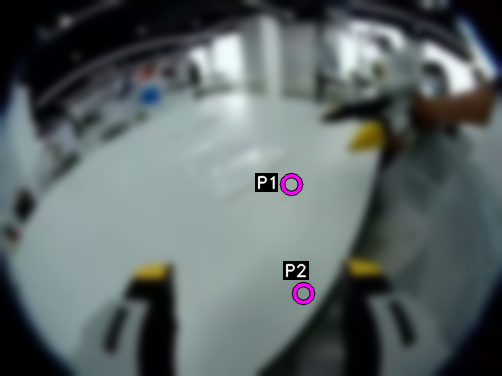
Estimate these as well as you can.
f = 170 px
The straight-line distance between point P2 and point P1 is eighteen centimetres.
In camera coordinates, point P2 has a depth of fifteen centimetres.
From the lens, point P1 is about twenty-eight centimetres away.
